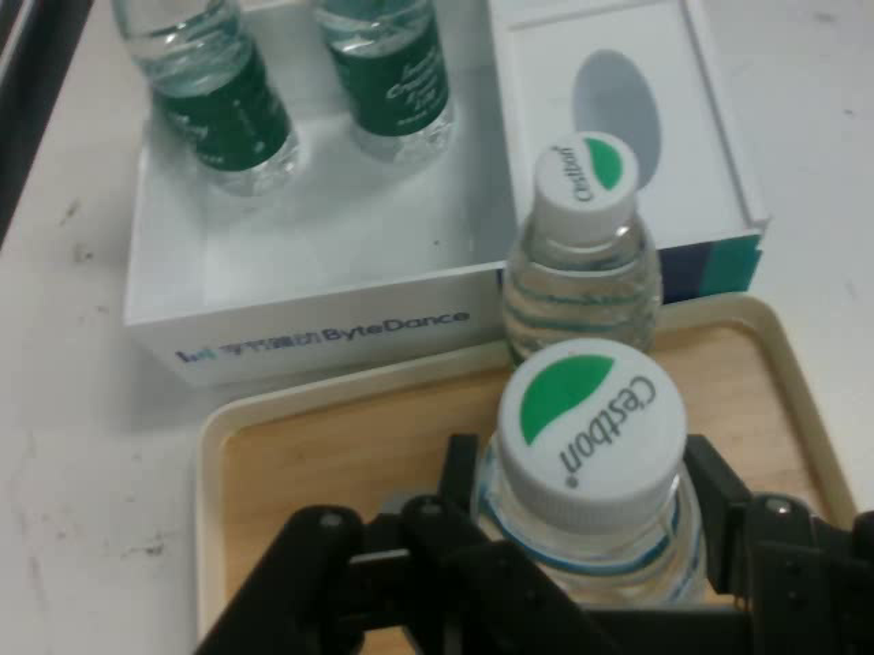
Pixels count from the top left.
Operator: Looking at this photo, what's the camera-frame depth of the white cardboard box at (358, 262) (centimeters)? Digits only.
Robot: 47.9
